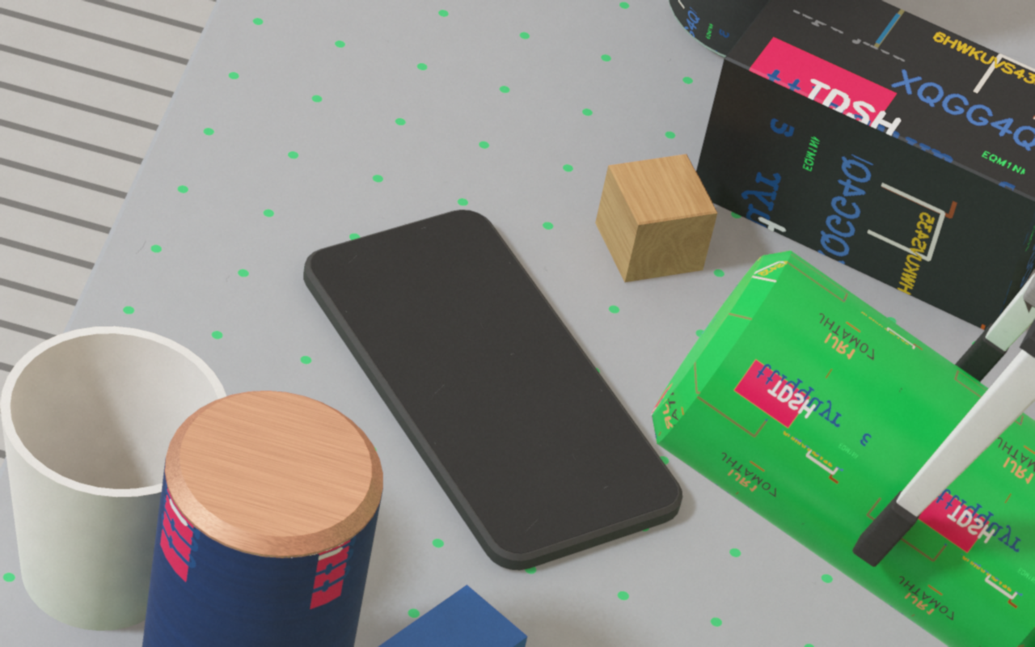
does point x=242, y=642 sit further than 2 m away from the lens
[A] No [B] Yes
A
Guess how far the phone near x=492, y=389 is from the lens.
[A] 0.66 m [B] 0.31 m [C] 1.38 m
C
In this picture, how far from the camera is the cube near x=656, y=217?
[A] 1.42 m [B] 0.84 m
A
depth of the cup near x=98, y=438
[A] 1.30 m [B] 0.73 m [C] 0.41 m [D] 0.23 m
A
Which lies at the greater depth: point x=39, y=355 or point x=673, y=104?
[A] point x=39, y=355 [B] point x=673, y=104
B
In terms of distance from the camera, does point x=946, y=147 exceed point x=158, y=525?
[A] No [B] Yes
B
